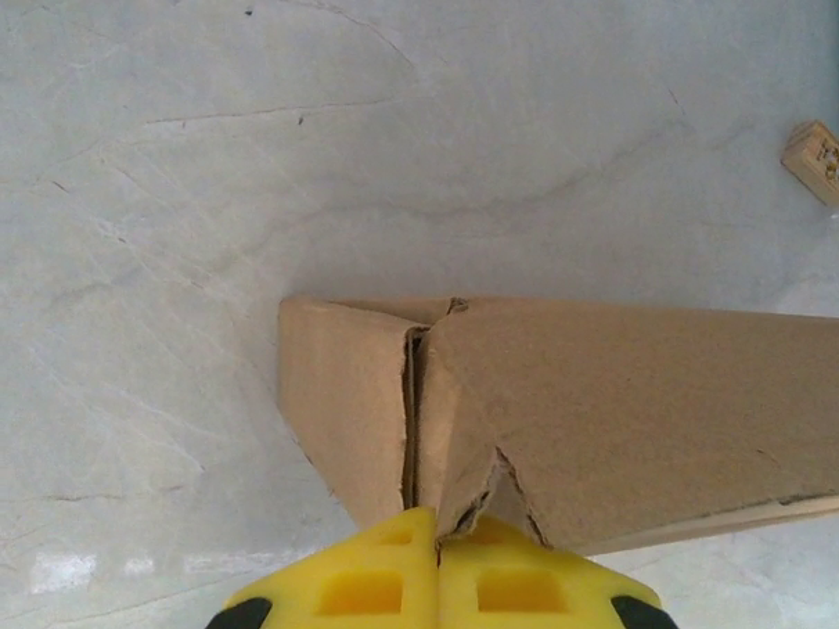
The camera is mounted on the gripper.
Moving straight along its axis, the tool tip reaches the level of the box near (817, 158) after 294 mm.
The side offset from the fingertips to the box near (817, 158) works out to 247 mm to the right.
The gripper, to aim squarely at the box near (817, 158), must move in the image up.
